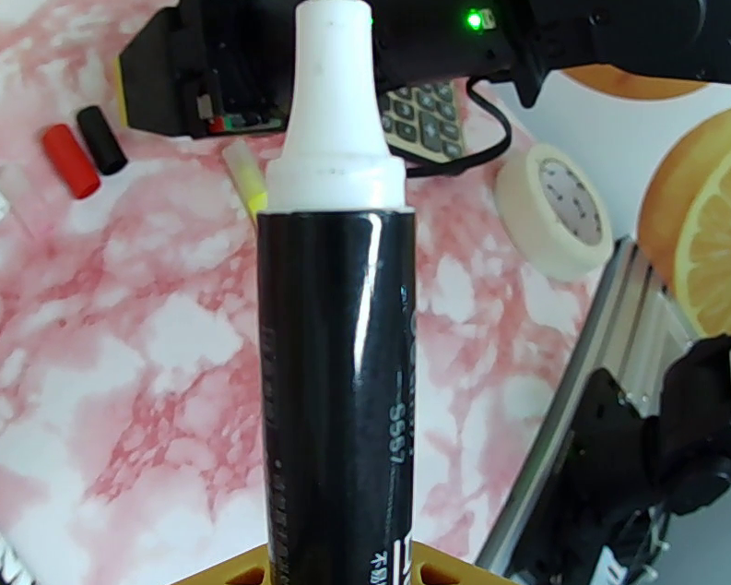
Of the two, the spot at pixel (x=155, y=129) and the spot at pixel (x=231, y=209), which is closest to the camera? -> spot at pixel (x=155, y=129)
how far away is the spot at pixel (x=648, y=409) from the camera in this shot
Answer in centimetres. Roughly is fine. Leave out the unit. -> 51
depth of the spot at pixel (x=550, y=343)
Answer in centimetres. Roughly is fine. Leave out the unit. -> 46
